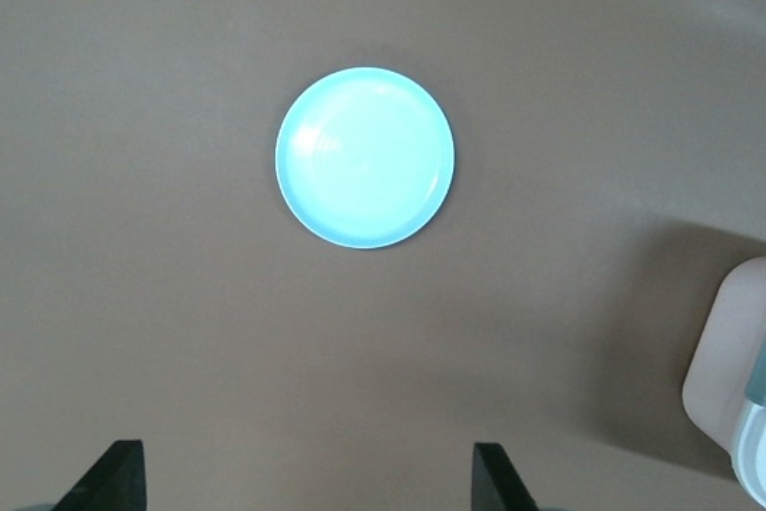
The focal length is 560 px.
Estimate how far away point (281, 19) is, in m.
0.58
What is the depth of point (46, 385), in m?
0.64
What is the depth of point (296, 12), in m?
0.58
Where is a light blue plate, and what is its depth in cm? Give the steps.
Pixel: (365, 141)
Endpoints: (365, 68), (365, 247)
Apparent size = 247 − 68 = 179 px
True size ≈ 18.5 cm
Depth = focal length × true size ÷ apparent size = 560 × 18.5 ÷ 179 = 57.9 cm
